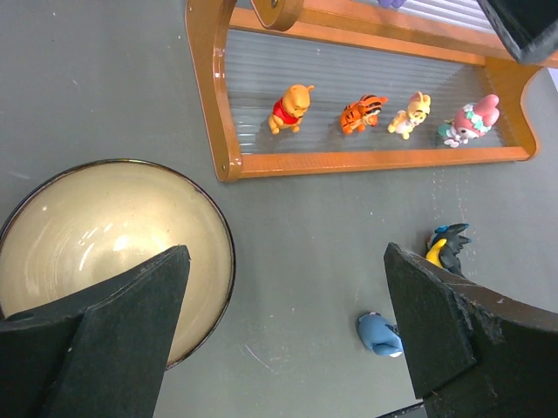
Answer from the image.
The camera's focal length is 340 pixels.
gripper opening for the pink-hooded plastic figurine at pixel (473,119): 4 cm
nearer item, the pink-hooded plastic figurine at pixel (473,119) vs the blue toy at pixel (378,335): The blue toy
